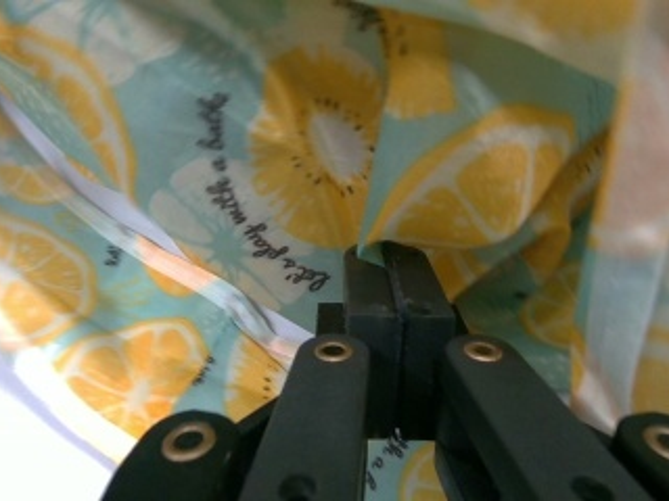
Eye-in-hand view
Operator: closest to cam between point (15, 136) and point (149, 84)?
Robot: Point (149, 84).
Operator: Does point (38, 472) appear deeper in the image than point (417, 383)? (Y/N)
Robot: Y.
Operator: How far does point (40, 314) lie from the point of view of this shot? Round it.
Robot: 6 inches.
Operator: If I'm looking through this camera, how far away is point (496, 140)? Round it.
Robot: 4 inches.
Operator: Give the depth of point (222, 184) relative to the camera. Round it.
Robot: 5 inches.
